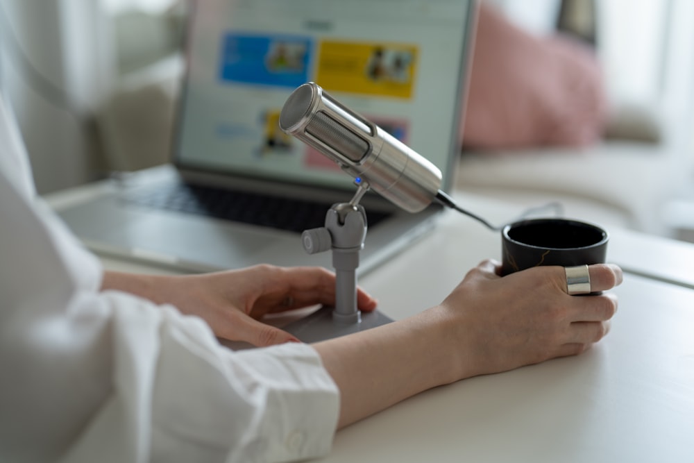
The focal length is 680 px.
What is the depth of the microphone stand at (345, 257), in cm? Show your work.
Edges: (359, 180), (359, 331)
Real size parallel to the image plane ~ 13.1 cm
Apparent size = 331 - 180 = 151 px
Depth = focal length * real size / apparent size = 680 * 13.1 / 151 = 59.0 cm
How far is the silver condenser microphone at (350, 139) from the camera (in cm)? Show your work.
Edges: (286, 100), (436, 197)
Real size parallel to the image plane ~ 14.3 cm
Apparent size = sqrt((436 - 286)**2 + (197 - 100)**2) = 179 px
Depth = focal length * real size / apparent size = 680 * 14.3 / 179 = 54.3 cm
